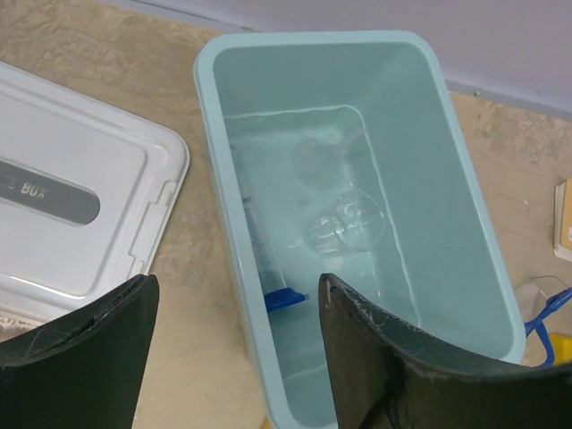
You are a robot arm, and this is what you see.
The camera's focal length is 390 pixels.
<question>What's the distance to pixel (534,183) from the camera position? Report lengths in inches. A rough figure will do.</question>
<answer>22 inches</answer>
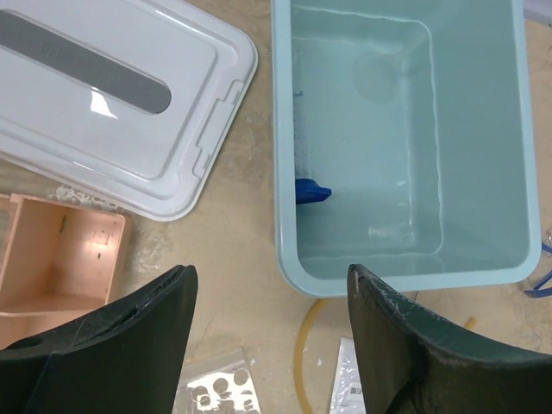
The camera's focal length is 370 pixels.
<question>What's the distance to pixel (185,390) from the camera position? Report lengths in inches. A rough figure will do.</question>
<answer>14 inches</answer>
